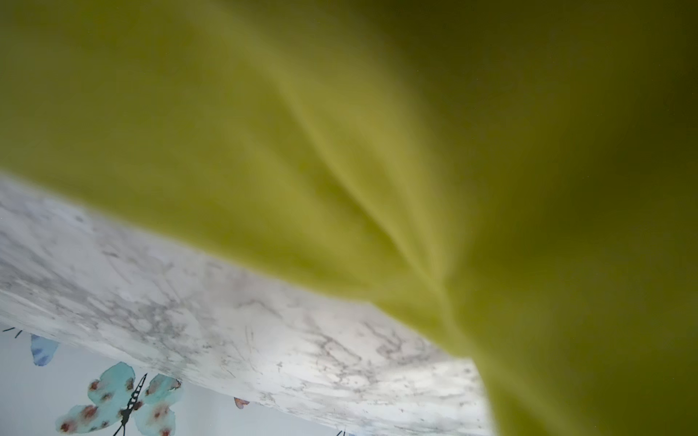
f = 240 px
Prompt: Depth reading at the point at <147, 380>? Answer in a sentence.
Response: It's 44.7 cm away.

Prompt: How much extra distance from the camera does the point at <233, 343> have compared with the point at <155, 299>? Tell me briefly.
Response: Roughly 2.7 cm.

Prompt: Compared with the point at <136, 301>, is the point at <160, 330> closer to the camera? True or false?
Response: false

Prompt: How far is the point at <125, 383> from where the picture was taken? Answer in a sentence.
Response: That's 42.8 cm.

Prompt: Please compute the straight-line distance between the point at <125, 383> and the point at <160, 330>. Tell me briefly.
Response: Best guess: 42.1 cm.

